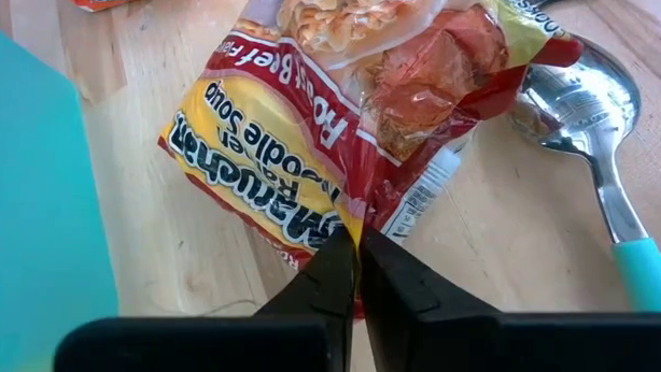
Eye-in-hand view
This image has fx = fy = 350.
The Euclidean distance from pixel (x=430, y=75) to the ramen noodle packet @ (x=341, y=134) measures 1.2 inches.
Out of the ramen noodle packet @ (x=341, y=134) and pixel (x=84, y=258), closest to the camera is the ramen noodle packet @ (x=341, y=134).
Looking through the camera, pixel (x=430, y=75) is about 4.1 inches away.
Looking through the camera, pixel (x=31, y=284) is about 5.3 inches away.
